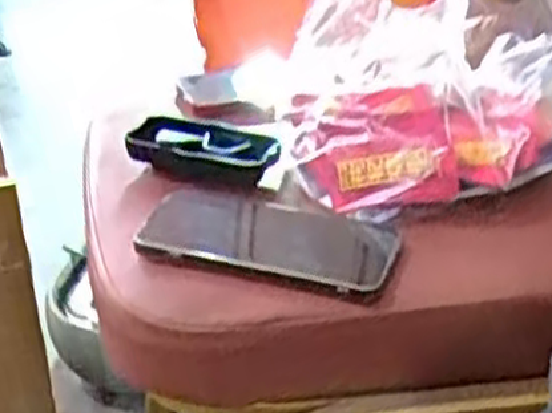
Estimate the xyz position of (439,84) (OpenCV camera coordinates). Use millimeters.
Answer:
(115, -86, 739)

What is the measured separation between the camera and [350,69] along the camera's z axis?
0.771m

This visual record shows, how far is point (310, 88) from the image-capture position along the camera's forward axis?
0.790 meters

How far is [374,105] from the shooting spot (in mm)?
745

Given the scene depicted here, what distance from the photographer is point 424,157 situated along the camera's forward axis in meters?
0.712

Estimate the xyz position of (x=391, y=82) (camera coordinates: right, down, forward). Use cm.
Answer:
(8.1, -8.6, 73.6)

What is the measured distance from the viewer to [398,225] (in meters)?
0.702

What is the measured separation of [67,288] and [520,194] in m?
0.771

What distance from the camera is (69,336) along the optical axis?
124.9 centimetres

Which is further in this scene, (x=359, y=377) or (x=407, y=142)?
(x=407, y=142)

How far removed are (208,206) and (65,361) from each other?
0.609 meters

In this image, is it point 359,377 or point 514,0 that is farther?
point 514,0

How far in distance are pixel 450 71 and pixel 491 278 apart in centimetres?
15.8

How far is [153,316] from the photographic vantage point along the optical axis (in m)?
0.635

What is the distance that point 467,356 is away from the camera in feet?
2.170

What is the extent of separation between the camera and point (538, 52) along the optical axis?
72.2 centimetres

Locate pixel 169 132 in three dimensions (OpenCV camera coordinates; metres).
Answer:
(-0.078, -0.054, 0.765)

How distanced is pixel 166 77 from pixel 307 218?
2.203 m

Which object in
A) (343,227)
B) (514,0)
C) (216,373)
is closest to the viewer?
(216,373)

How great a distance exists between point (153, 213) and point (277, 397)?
153 mm

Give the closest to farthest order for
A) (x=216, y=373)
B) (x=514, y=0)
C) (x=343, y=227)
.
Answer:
1. (x=216, y=373)
2. (x=343, y=227)
3. (x=514, y=0)

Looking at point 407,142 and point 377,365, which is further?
point 407,142

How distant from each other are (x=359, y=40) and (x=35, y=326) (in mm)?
458
